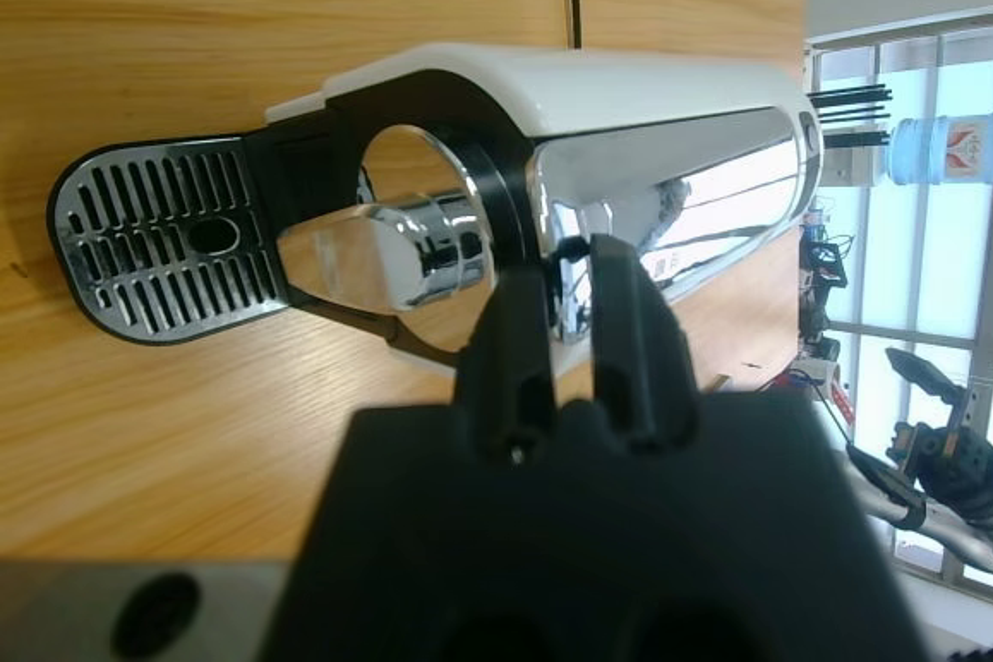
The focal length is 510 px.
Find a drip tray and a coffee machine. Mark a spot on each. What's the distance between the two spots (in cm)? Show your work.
Drip tray: pixel (158, 228), depth ≈ 21.2 cm
Coffee machine: pixel (439, 165), depth ≈ 12.9 cm
Gap in the image plane ≈ 13.8 cm
Depth gap = 21.2 - 12.9 = 8.3 cm
Distance = √(gap in the image plane² + depth gap²) = √(13.8² + 8.3²) = 16.1 cm
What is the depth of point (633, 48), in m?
0.494
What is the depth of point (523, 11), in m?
0.383
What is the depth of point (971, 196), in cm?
220.6
